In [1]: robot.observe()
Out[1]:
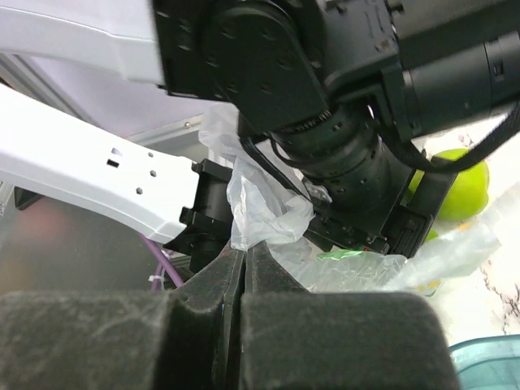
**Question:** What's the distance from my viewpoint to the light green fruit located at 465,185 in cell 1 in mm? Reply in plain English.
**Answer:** Depth: 310 mm.

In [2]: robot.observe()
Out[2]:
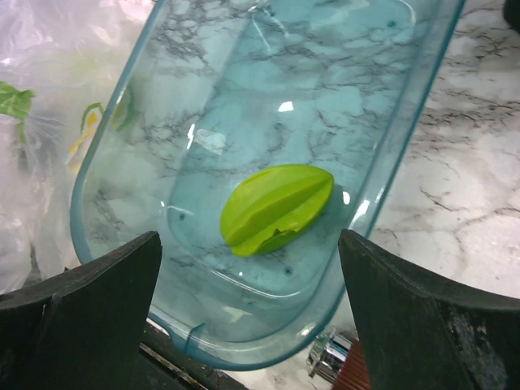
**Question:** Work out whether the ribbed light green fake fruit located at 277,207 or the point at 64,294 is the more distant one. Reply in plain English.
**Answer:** That would be the ribbed light green fake fruit located at 277,207.

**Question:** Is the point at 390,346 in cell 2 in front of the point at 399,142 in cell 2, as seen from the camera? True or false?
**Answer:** true

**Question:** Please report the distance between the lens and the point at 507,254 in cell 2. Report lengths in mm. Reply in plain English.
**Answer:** Somewhere near 210 mm.

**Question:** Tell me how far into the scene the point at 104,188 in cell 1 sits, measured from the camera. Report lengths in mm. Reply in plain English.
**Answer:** About 223 mm from the camera.

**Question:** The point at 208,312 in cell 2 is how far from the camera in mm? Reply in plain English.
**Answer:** That's 292 mm.

